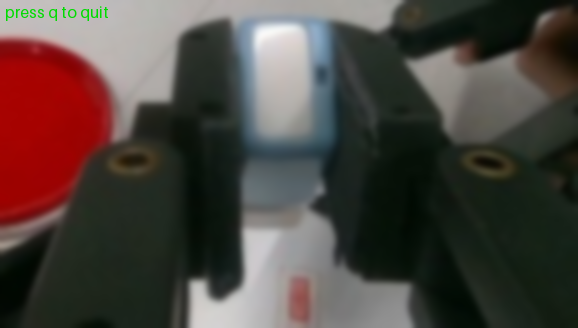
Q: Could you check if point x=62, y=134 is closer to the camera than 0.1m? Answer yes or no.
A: No.
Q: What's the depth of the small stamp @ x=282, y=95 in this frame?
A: 0.105m.
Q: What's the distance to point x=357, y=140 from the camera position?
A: 0.096m.
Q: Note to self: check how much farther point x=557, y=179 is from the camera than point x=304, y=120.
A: 0.050m.
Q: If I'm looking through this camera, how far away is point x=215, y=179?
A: 0.089m.
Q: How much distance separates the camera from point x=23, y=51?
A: 0.212m.
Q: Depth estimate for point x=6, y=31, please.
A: 0.234m.
